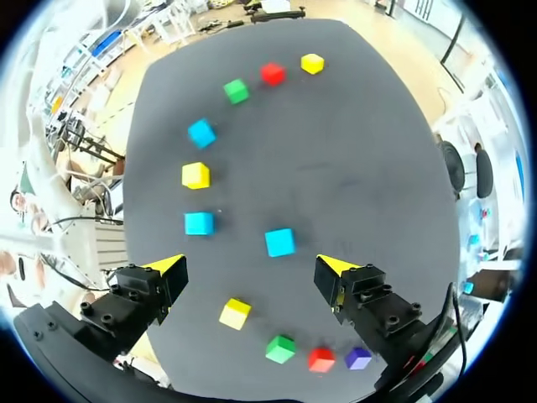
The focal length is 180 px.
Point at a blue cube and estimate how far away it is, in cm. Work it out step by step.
Location: (280, 241)
Edges: (267, 245), (292, 240)
Apparent size = √((292 − 267)² + (245 − 240)²) = 25 px
Physical size ≈ 3.1 cm
Distance from the camera = focal length × physical size / apparent size = 180 × 3.1 / 25 = 22.3 cm
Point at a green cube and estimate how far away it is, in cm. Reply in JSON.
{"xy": [236, 88], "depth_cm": 26.5}
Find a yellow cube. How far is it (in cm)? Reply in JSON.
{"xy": [236, 311], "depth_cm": 19.6}
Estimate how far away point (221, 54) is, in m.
0.336
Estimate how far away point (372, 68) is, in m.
0.261
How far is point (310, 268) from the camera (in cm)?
22.0
